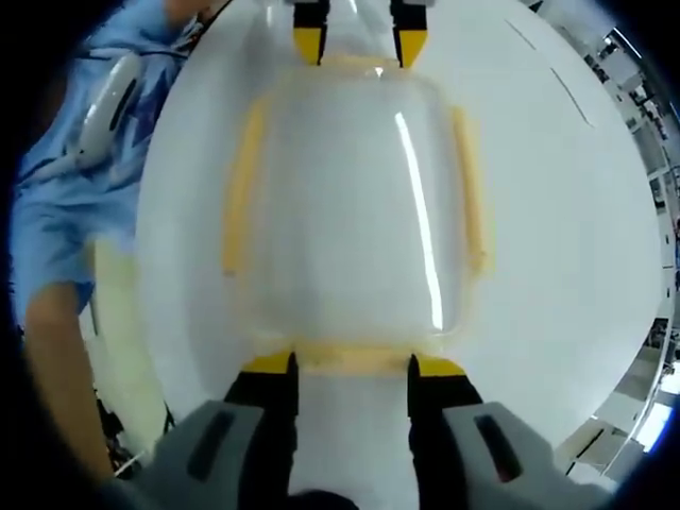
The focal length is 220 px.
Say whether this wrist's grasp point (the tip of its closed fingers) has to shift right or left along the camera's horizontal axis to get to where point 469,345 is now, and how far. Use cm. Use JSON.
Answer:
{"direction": "right", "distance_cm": 6.1}

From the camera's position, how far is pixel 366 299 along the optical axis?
0.393 ft

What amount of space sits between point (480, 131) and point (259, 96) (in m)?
0.171

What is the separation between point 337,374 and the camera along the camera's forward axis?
0.117 m

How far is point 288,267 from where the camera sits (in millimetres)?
120

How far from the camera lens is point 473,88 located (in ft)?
0.436

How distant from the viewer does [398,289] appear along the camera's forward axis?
121mm

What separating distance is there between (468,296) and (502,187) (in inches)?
3.19

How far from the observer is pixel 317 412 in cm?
11.4

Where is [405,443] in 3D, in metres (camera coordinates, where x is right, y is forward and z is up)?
(0.036, 0.113, -0.130)

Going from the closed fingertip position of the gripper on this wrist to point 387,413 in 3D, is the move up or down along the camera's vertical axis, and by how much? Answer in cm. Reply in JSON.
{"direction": "down", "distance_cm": 4.3}

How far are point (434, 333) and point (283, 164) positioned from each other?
136 millimetres

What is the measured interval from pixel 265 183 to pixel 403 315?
0.112 m

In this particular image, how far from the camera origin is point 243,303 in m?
0.118

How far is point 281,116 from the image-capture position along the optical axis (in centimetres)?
12.7

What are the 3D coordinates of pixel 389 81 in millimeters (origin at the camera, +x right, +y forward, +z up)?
(27, 131, 135)

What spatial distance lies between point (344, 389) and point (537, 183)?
20.6 centimetres

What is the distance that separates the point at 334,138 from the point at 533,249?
0.520 feet

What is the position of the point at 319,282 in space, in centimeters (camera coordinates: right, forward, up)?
(-1.9, 12.0, -1.3)

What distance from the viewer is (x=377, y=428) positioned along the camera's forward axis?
114 millimetres

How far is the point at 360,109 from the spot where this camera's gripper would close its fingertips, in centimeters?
15.6

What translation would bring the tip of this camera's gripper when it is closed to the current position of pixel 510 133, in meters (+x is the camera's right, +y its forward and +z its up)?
(0.119, 0.003, 0.159)
